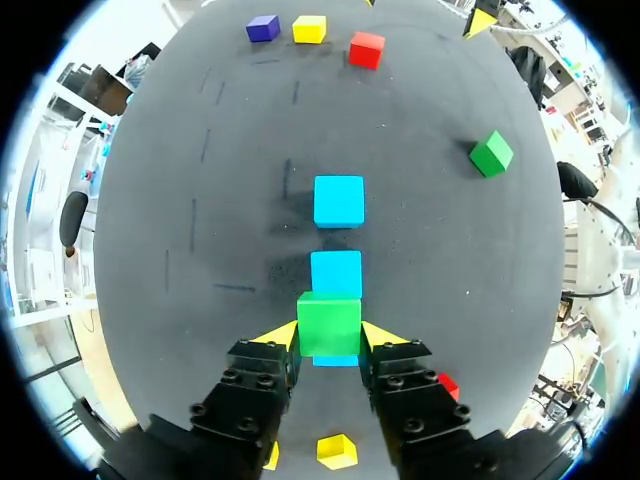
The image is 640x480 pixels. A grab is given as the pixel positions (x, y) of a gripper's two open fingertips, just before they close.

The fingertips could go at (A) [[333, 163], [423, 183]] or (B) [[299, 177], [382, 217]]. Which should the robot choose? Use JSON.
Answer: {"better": "B", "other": "misses"}

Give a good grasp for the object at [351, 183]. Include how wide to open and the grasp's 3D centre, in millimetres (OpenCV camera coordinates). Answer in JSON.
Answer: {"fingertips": [[302, 206], [372, 206]], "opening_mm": 50, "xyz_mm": [6, -27, 147]}

